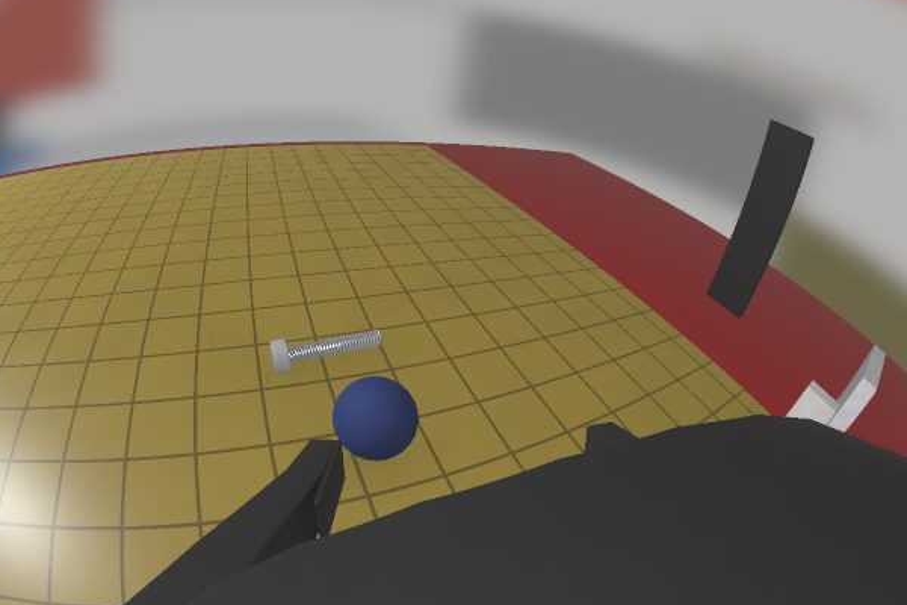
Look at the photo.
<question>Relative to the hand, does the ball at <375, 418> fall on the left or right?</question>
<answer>Left, I think.</answer>
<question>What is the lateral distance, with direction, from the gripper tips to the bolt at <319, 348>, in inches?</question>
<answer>2.6 in left, roughly.</answer>
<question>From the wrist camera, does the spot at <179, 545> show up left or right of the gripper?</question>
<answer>It's left for the spot at <179, 545>.</answer>
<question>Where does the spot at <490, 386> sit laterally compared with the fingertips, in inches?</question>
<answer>Should be 1.3 in right.</answer>
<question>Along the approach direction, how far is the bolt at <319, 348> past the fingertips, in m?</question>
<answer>About 0.130 m, forward only.</answer>
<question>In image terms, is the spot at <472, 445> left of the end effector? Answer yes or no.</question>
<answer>No.</answer>
